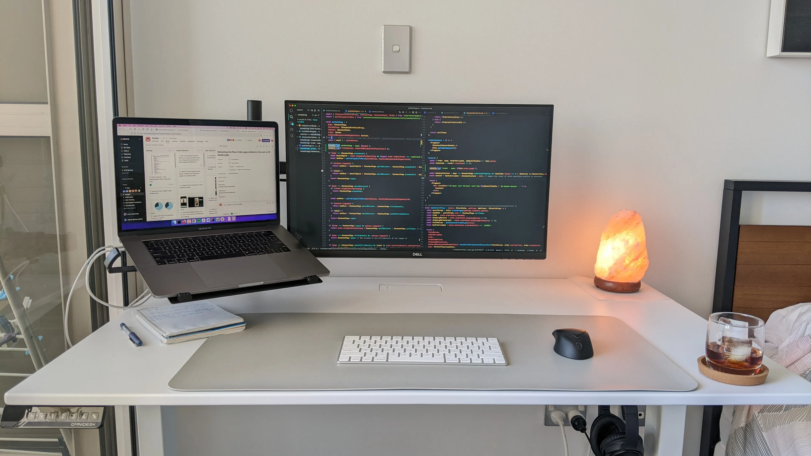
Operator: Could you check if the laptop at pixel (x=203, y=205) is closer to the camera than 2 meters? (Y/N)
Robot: Y
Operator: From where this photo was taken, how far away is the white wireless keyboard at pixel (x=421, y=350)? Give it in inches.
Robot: Roughly 48.1 inches
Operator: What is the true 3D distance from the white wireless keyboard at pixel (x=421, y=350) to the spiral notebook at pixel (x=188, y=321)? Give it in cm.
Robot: Roughly 43.7 centimeters
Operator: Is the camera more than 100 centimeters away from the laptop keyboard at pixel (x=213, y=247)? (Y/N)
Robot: Y
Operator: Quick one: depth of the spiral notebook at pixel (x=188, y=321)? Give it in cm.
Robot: Roughly 132.5 centimeters
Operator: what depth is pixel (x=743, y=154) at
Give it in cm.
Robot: Roughly 177.1 centimeters
